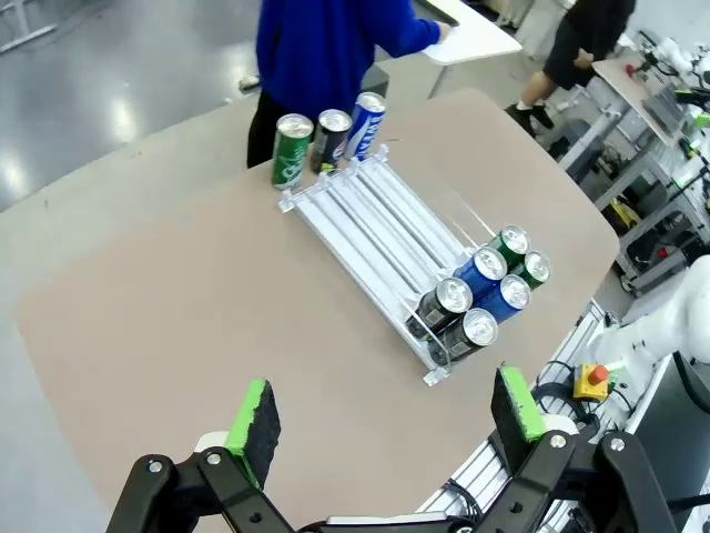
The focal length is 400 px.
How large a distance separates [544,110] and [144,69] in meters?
2.510

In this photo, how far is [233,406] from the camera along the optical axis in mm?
500

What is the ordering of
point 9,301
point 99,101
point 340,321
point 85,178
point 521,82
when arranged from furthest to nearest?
point 521,82, point 99,101, point 85,178, point 9,301, point 340,321

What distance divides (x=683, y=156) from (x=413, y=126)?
6.663 ft

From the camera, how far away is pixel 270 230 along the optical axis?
0.631 metres

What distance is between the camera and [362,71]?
1059 millimetres

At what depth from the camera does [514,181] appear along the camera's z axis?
0.861 m

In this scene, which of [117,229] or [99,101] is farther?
[99,101]

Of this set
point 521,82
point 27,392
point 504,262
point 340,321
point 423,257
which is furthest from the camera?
point 521,82

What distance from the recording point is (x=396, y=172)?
765 millimetres

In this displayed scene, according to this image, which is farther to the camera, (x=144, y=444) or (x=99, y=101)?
(x=99, y=101)

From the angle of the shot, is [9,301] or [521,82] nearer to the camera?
[9,301]

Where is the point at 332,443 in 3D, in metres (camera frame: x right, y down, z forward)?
(-0.031, 0.234, 0.514)

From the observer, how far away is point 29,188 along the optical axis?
1403mm

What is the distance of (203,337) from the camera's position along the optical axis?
0.529 meters

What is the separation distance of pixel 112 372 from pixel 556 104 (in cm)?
329.9

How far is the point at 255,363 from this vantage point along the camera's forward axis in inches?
21.03

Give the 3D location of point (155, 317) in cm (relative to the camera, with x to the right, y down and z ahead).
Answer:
(-28.2, 6.4, 52.1)

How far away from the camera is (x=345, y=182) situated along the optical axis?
0.709 m

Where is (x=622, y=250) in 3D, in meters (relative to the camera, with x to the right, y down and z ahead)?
(1.692, -0.136, 2.144)

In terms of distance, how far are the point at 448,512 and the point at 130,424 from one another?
55.8 centimetres

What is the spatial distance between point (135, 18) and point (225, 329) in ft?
9.181

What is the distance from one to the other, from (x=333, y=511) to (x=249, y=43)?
258.5cm
